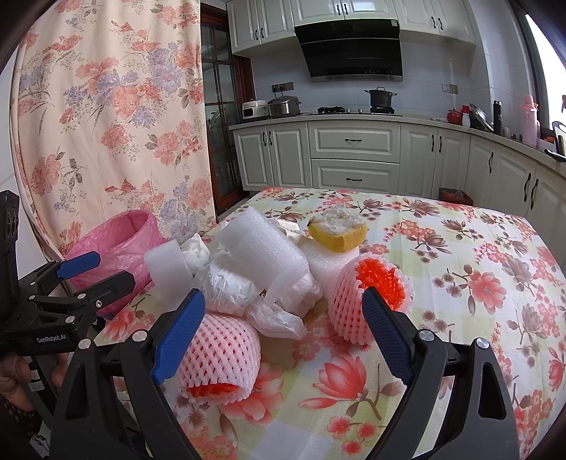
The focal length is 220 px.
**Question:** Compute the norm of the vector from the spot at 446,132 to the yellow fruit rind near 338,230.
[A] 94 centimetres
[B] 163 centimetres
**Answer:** B

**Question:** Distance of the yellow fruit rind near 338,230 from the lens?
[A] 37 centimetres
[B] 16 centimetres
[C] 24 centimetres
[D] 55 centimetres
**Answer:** C

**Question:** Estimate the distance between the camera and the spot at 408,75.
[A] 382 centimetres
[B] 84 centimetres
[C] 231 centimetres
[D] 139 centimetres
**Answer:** D

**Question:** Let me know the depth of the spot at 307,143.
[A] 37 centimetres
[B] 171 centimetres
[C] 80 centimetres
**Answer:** B

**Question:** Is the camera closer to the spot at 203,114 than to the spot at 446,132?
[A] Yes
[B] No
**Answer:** A

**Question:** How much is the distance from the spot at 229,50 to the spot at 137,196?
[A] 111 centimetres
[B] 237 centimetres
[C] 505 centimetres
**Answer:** B

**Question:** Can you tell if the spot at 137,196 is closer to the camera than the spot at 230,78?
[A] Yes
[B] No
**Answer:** A

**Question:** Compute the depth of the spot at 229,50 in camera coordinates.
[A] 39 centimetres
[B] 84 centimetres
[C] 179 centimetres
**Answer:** C

